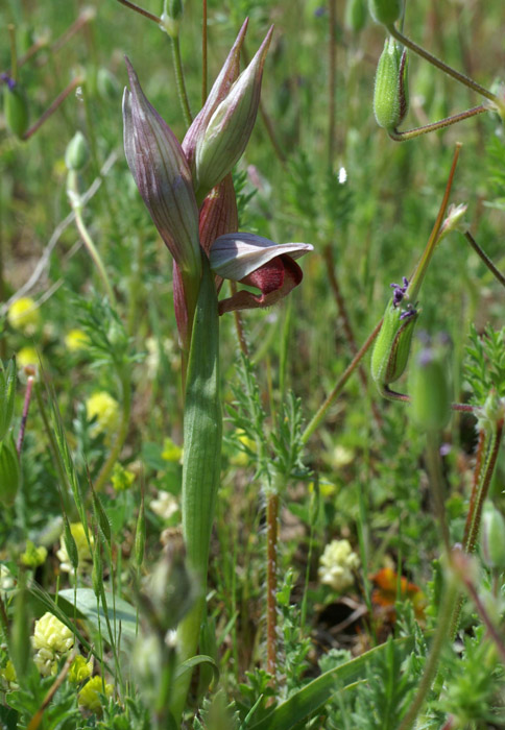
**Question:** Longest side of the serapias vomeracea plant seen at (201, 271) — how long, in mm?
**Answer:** 118mm.

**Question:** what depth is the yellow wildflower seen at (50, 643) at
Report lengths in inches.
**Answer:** 7.9in.

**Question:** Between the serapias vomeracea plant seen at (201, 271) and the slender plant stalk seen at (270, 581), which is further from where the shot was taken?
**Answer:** The slender plant stalk.

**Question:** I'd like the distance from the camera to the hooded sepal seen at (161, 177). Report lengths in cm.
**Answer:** 18.2cm.

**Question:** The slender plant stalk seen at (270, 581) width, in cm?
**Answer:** 0.2cm.

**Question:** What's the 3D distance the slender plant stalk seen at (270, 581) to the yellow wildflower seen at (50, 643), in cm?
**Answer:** 4.6cm.

